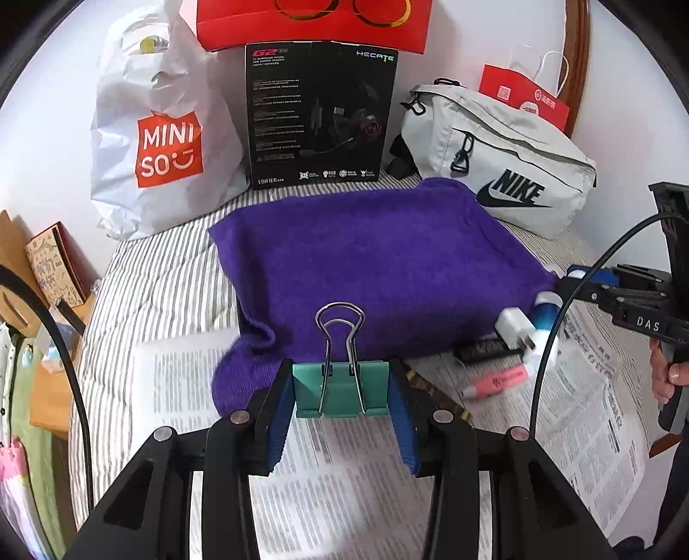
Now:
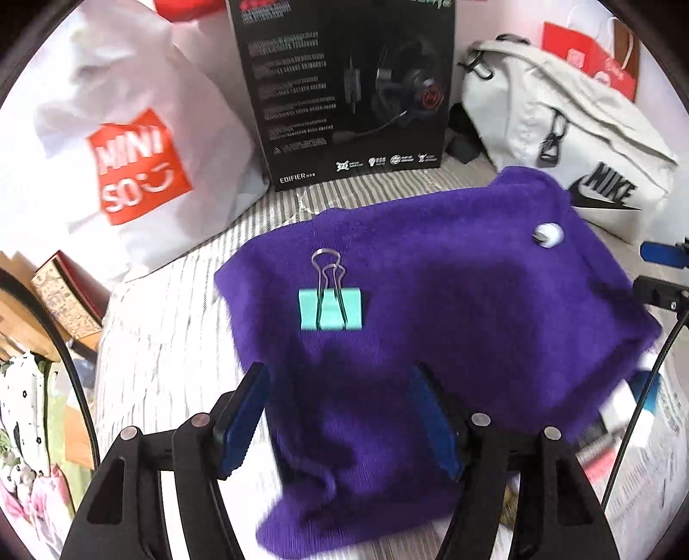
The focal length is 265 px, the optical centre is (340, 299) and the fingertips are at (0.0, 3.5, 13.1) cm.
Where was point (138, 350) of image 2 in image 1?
[137, 283]
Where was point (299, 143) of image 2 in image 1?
[275, 155]
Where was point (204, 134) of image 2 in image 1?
[217, 136]
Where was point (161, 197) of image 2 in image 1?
[182, 173]
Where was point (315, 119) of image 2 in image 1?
[288, 139]
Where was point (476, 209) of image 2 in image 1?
[393, 202]
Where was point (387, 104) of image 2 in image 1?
[339, 132]
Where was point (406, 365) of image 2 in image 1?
[333, 285]
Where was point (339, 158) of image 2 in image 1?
[302, 169]
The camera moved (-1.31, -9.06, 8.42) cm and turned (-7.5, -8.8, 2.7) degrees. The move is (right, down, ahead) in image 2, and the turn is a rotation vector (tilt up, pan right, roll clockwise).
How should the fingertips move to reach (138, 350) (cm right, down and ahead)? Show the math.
Match in image 1: (137, 283)
Lens distortion: too large to triangulate
Estimated depth ~ 19.1 cm
Right of the camera ~ -18.8 cm
Down from the camera ~ 4.8 cm
From the fingertips = (right, down, depth) - fingertips = (-18.8, 4.8, 19.1) - (0.0, 3.5, 13.1) = (-18.8, 1.3, 6.0) cm
Would closing now pinch that exact spot? no
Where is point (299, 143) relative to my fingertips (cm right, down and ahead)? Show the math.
Match in image 1: (275, 155)
Lens distortion: too large to triangulate
Estimated depth ~ 23.7 cm
Right of the camera ~ -4.2 cm
Down from the camera ~ -16.1 cm
From the fingertips = (right, down, depth) - fingertips = (-4.2, -16.1, 23.7) - (0.0, 3.5, 13.1) = (-4.2, -19.6, 10.6) cm
Would closing now pinch that exact spot? no
